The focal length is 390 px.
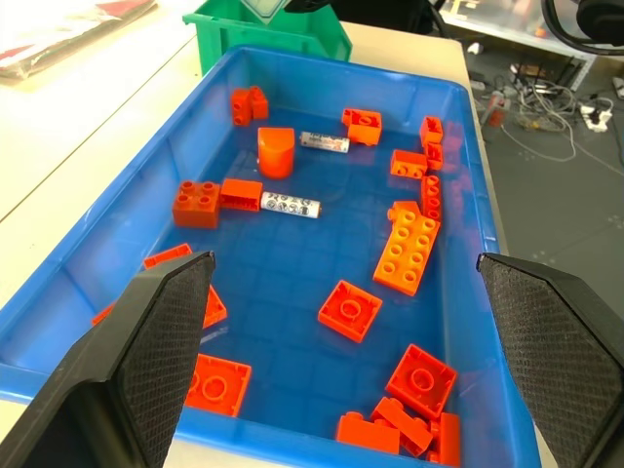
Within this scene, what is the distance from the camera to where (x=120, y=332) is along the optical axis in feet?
0.205

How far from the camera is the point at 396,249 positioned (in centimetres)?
27.0

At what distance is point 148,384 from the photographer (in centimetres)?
6.4

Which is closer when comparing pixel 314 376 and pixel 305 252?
pixel 314 376

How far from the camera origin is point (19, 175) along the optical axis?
324 millimetres

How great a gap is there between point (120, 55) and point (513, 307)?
0.559 m

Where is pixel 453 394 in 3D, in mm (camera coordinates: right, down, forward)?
(75, 84, 203)

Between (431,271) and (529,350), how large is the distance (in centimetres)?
19.8

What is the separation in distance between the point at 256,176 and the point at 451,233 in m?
0.167

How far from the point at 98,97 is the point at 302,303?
34.3 cm

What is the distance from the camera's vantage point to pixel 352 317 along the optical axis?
232 mm

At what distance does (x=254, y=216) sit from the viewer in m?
0.299

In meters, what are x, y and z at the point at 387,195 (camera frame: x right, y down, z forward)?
(0.064, -0.035, 0.331)

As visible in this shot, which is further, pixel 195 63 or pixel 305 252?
pixel 195 63

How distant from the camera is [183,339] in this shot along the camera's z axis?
0.257ft

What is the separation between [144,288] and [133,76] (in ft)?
1.533

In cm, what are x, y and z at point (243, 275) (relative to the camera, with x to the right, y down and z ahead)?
(-4.7, 2.7, 26.2)

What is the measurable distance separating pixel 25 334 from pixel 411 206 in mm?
257

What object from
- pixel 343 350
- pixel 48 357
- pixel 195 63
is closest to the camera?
pixel 48 357

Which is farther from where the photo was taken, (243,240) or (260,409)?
(243,240)

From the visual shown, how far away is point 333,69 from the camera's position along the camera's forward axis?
37.2 cm

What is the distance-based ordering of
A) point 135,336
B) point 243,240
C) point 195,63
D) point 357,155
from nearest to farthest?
1. point 135,336
2. point 243,240
3. point 357,155
4. point 195,63

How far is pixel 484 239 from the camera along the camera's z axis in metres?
0.209
